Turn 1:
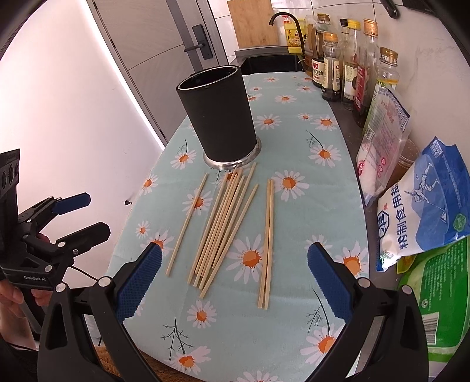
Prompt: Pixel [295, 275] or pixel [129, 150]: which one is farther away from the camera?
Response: pixel [129, 150]

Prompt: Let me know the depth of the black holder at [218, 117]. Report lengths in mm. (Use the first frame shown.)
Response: 252

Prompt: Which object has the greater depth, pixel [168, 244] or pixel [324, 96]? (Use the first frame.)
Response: pixel [324, 96]

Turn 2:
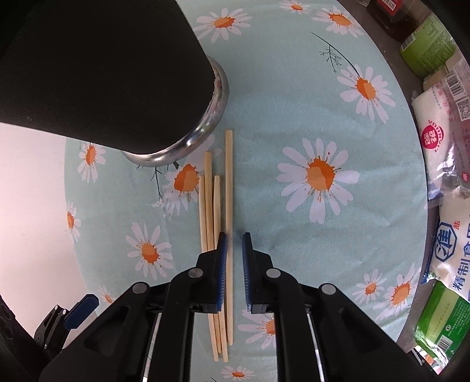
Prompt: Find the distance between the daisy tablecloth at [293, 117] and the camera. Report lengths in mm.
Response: 120

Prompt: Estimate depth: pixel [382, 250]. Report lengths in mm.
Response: 108

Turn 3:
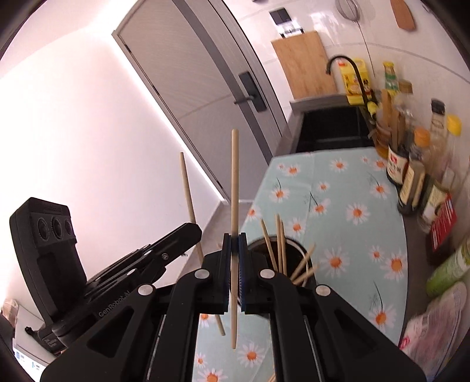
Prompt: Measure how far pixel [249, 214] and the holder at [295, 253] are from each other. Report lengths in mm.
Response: 306

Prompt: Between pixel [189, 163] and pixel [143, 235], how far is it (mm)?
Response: 794

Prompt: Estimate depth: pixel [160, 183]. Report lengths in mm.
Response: 1441

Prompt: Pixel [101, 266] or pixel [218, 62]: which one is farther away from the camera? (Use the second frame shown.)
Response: pixel [101, 266]

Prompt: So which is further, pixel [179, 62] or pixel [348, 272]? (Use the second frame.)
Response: pixel [348, 272]

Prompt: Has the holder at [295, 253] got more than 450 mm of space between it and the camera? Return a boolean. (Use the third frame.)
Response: false

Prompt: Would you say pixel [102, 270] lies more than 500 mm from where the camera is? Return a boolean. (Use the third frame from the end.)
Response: true

